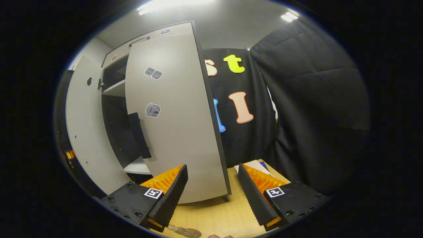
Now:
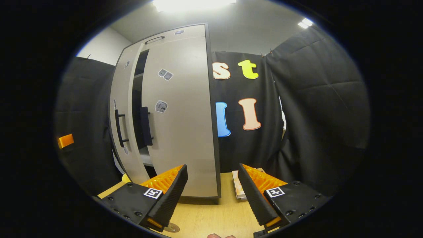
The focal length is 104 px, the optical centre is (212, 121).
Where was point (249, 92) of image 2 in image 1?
[237, 86]
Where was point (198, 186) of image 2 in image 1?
[207, 187]
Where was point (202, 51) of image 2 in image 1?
[192, 47]
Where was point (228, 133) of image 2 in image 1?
[224, 129]
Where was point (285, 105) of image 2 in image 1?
[274, 95]
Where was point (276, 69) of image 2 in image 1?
[261, 61]
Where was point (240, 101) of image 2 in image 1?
[230, 96]
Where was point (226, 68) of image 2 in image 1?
[212, 65]
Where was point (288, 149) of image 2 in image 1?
[284, 137]
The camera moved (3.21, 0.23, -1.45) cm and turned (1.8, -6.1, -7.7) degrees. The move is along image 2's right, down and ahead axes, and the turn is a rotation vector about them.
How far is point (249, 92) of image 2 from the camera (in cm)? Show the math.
In image 1: (237, 86)
Lens distortion: too large to triangulate
Estimated depth ≈ 87.7 cm
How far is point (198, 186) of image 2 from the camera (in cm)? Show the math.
In image 1: (207, 187)
Lens distortion: too large to triangulate
Estimated depth ≈ 34.7 cm
